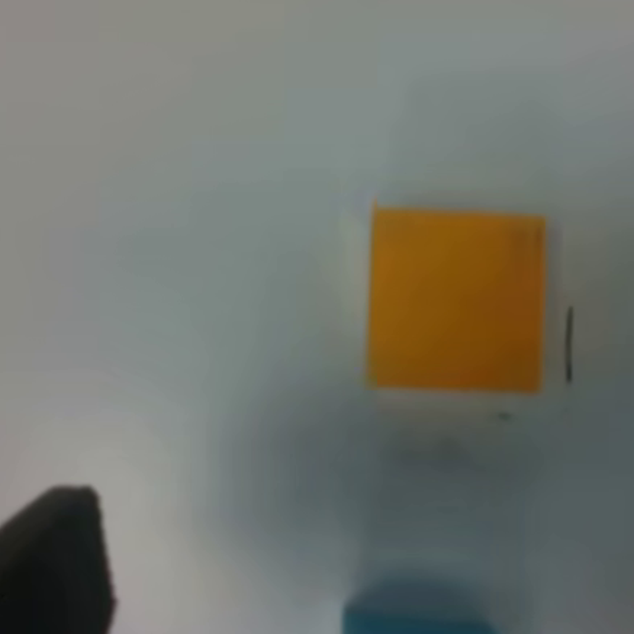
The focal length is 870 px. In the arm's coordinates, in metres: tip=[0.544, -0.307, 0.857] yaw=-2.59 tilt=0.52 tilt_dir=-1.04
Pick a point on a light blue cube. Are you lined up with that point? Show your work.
Light blue cube: pixel (417, 624)
Spot straight below the gripper: (387, 475)
Offset right in the picture ≈ 0.007 m
Offset up in the picture ≈ -0.037 m
Picture right, in the arm's axes = (cos(yaw), sin(yaw)) = (cos(-2.59), sin(-2.59)) = (-0.852, -0.524)
Picture up, in the arm's axes = (-sin(yaw), cos(yaw)) = (0.524, -0.852)
Move = offset right × picture right + offset up × picture up = 0.007 × (-0.852, -0.524) + (-0.037) × (0.524, -0.852) = (-0.025, 0.028) m
Target = tip + move = (0.544, -0.307) + (-0.025, 0.028) = (0.519, -0.279) m
Distance to move = √((-0.025)² + 0.028²) = 0.038 m
Lined up (within 0.02 m)? 0.038 ≥ 0.02, so no
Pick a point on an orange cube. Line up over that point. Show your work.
Orange cube: pixel (459, 298)
Spot straight below the gripper: (387, 475)
Offset right in the picture ≈ 0.015 m
Offset up in the picture ≈ 0.040 m
Picture right, in the arm's axes = (cos(yaw), sin(yaw)) = (cos(-2.59), sin(-2.59)) = (-0.852, -0.524)
Picture up, in the arm's axes = (-sin(yaw), cos(yaw)) = (0.524, -0.852)
Move = offset right × picture right + offset up × picture up = 0.015 × (-0.852, -0.524) + 0.040 × (0.524, -0.852) = (0.008, -0.042) m
Target = tip + move = (0.544, -0.307) + (0.008, -0.042) = (0.552, -0.349) m
Distance to move = √(0.008² + (-0.042)²) = 0.043 m
Lined up already (within 0.02 m)? 0.043 ≥ 0.02, so no
